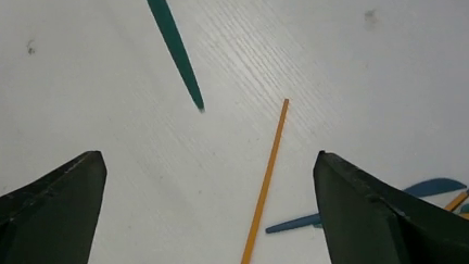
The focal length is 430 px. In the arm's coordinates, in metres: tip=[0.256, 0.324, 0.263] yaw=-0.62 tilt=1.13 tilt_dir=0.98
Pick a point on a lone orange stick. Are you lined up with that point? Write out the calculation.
Lone orange stick: pixel (261, 201)
Spot straight below the gripper: (228, 200)
Gap right in the image ≈ 0.029 m
Gap up in the image ≈ -0.001 m
Image right, in the arm's axes = (cos(yaw), sin(yaw)) = (cos(-0.62), sin(-0.62)) = (0.814, -0.581)
Image up, in the arm's axes = (-sin(yaw), cos(yaw)) = (0.581, 0.814)
Move = gap right × image right + gap up × image up = 0.029 × (0.814, -0.581) + (-0.001) × (0.581, 0.814) = (0.023, -0.018) m
Goal = tip + move = (0.256, 0.324) + (0.023, -0.018) = (0.279, 0.306) m
Distance to move = √(0.023² + (-0.018)²) = 0.029 m
Lined up (within 0.02 m)? 0.029 ≥ 0.02, so no
